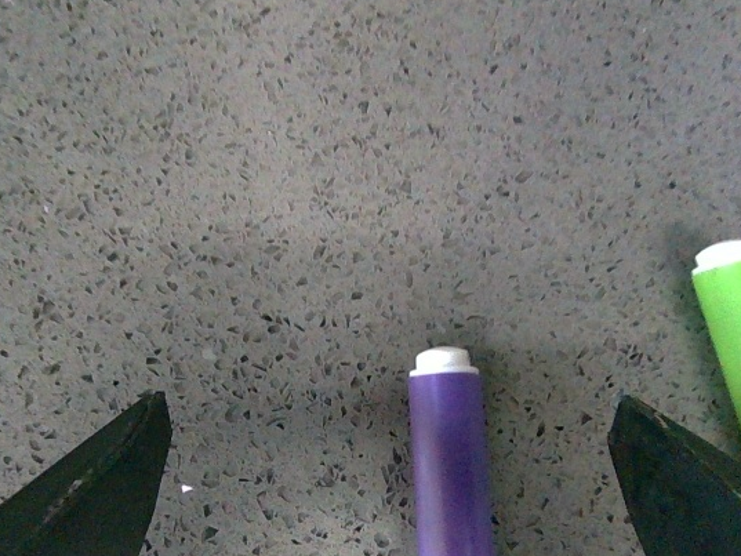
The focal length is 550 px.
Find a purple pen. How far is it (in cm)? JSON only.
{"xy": [449, 435], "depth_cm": 11.7}
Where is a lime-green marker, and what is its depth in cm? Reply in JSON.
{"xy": [733, 273], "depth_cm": 12.5}
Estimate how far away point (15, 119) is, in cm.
14.6
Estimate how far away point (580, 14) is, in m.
0.16
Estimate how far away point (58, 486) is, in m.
0.07
